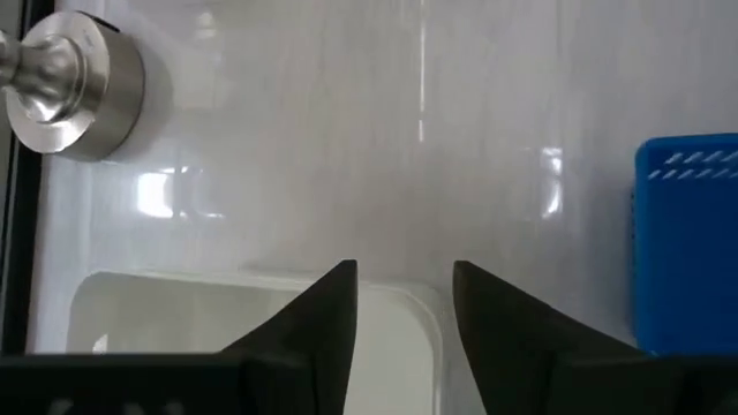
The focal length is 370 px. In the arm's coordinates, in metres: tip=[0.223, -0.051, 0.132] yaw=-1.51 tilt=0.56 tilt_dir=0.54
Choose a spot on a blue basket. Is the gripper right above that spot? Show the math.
Blue basket: pixel (685, 201)
Going straight down, the gripper lands at: (448, 269)
Gap right in the picture ≈ 0.130 m
Gap up in the picture ≈ 0.037 m
Picture right, in the arm's axes = (cos(yaw), sin(yaw)) = (cos(-1.51), sin(-1.51)) = (0.061, -0.998)
Picture up, in the arm's axes = (-sin(yaw), cos(yaw)) = (0.998, 0.061)
Move = gap right × picture right + gap up × picture up = 0.130 × (0.061, -0.998) + 0.037 × (0.998, 0.061) = (0.045, -0.127) m
Goal = tip + move = (0.223, -0.051) + (0.045, -0.127) = (0.268, -0.178) m
Distance to move = √(0.045² + (-0.127)²) = 0.135 m
Lined up (within 0.02 m)? 0.135 ≥ 0.02, so no
